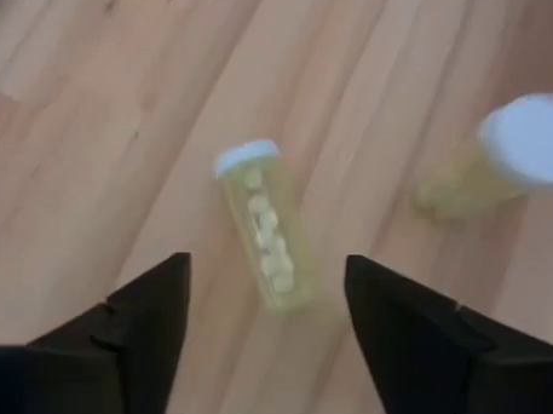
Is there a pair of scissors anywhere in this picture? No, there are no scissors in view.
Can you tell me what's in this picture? Two dark gripper fingers reach over a wood-grained surface toward a pale yellow, see-through container with a whitish cap and small round white things inside, with a similar white-capped container off to the right.
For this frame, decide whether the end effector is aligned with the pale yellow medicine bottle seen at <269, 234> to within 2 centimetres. Yep
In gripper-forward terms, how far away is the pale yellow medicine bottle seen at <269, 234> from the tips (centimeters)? Approx. 4.9 centimetres
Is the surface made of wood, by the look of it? Yes, it shows wood grain.
